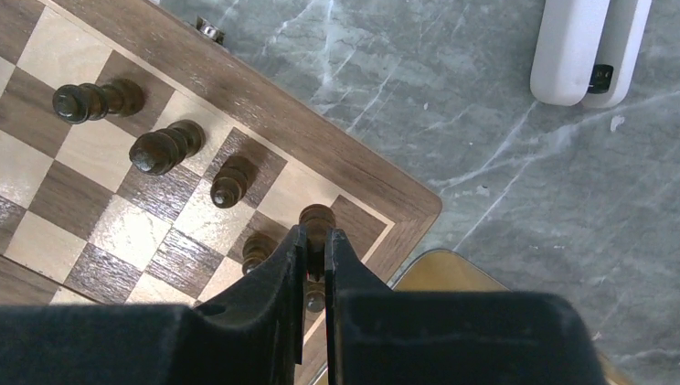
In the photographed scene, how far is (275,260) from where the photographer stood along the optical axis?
0.107m

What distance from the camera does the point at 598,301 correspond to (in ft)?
0.880

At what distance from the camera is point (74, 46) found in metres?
0.170

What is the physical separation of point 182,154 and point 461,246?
0.560 feet

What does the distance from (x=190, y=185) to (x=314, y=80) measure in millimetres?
83

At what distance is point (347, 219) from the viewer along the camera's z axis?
0.206 m

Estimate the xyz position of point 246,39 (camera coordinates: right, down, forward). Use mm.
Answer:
(-48, -77, 199)

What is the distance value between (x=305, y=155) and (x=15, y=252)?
0.152 m

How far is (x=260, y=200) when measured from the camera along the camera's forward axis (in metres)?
0.199

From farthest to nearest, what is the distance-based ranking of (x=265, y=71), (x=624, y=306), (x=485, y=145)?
(x=624, y=306)
(x=485, y=145)
(x=265, y=71)

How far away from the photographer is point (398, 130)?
8.67 inches

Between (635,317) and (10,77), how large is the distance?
0.390 meters

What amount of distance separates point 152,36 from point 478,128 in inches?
6.80

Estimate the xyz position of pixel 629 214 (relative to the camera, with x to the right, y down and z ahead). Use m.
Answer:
(0.183, 0.014, 0.251)

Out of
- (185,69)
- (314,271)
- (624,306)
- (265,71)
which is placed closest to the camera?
(314,271)

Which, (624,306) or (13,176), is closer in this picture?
(13,176)

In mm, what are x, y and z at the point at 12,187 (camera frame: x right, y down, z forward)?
(-156, -2, 184)

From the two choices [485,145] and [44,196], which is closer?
[44,196]

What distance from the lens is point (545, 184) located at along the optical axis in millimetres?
239

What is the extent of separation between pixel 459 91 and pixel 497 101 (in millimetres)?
23

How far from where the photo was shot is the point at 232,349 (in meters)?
0.044

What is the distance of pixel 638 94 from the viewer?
0.228 metres
